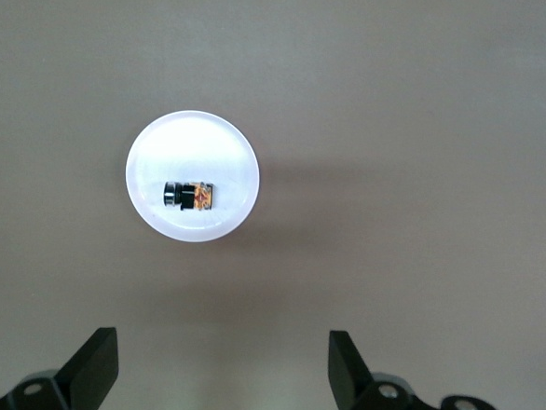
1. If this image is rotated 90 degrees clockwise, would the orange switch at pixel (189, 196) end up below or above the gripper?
above
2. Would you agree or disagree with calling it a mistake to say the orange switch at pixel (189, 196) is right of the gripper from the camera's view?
agree
